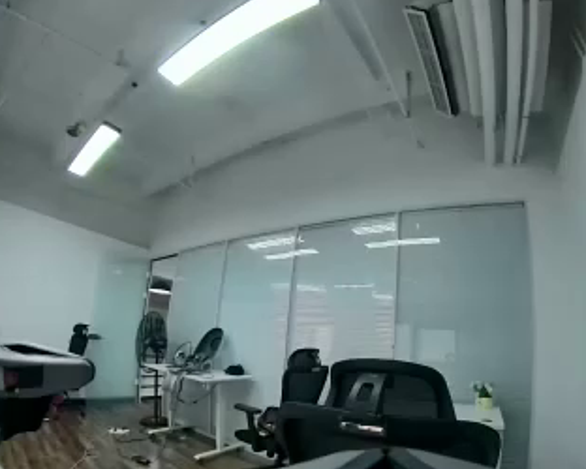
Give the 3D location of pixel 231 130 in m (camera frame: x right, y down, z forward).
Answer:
(-0.706, -1.169, 3.405)

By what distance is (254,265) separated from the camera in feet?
10.317

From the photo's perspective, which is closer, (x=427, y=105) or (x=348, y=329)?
(x=348, y=329)

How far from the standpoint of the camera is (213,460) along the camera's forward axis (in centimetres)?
210.9

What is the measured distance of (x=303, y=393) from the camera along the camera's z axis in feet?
6.009

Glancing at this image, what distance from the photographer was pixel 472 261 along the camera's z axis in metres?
1.813

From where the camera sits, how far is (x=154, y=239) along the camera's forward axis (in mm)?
4831

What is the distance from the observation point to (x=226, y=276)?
11.051 feet

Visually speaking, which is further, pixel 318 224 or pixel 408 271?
pixel 318 224

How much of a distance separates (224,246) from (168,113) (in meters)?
1.597

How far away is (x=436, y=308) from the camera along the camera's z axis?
1.847 metres

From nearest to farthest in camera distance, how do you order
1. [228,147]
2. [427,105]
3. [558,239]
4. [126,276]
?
[558,239] → [427,105] → [228,147] → [126,276]

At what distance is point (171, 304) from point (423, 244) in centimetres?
334.7

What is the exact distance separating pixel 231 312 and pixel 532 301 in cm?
286.1

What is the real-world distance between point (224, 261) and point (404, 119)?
8.106ft

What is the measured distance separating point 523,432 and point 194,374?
2.749 m

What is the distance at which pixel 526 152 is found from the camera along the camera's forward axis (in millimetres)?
1837

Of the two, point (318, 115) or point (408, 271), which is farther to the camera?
point (318, 115)

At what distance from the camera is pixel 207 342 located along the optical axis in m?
3.017

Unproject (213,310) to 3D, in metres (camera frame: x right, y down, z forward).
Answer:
(-0.942, 0.831, 3.320)

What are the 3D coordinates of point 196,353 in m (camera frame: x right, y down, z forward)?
(-1.063, 1.174, 2.894)

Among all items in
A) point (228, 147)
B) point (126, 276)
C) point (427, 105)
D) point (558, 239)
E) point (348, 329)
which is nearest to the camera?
point (558, 239)

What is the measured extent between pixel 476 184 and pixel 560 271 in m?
0.956
